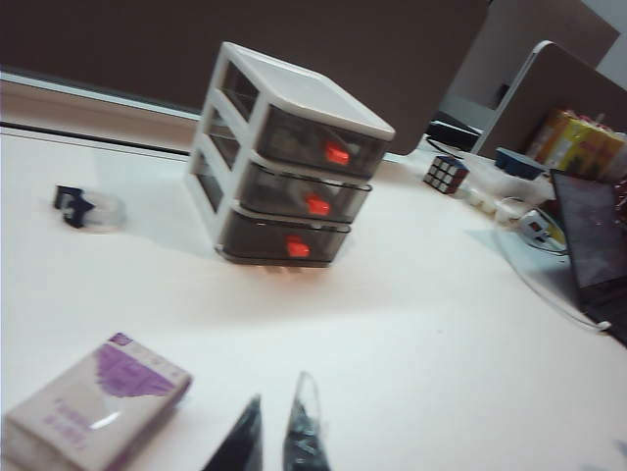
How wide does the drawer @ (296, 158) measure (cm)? I'd estimate 4.0cm.
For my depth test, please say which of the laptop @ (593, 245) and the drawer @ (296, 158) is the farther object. It would be the laptop.
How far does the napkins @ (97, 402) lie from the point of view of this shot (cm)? The napkins @ (97, 402) sits about 22.0cm away.
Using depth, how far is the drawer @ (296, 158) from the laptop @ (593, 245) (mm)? Approximately 579mm.
